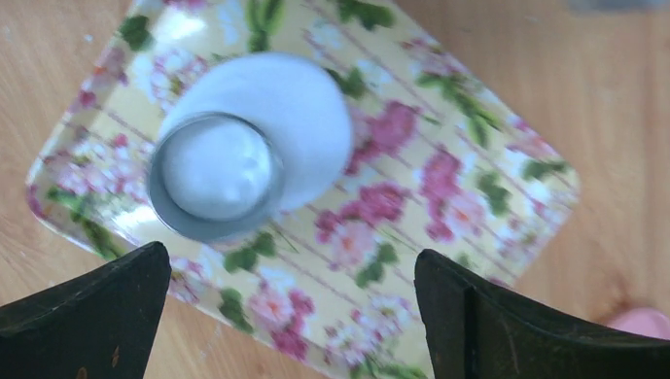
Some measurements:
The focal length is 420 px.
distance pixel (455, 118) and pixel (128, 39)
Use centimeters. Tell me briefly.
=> The Euclidean distance from pixel (455, 118) to pixel (128, 39) measures 20.0cm.
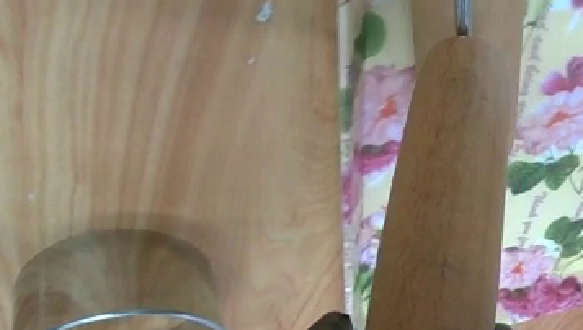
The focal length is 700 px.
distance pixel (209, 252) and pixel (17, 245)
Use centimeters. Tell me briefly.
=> The Euclidean distance from pixel (209, 252) to pixel (17, 245) measures 6.1cm.
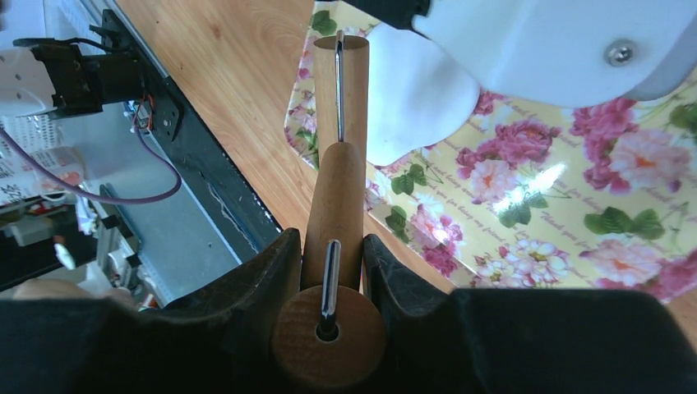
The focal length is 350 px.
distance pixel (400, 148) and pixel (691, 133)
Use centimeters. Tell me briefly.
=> The Euclidean distance from pixel (400, 148) to pixel (691, 133) measures 16.7cm.
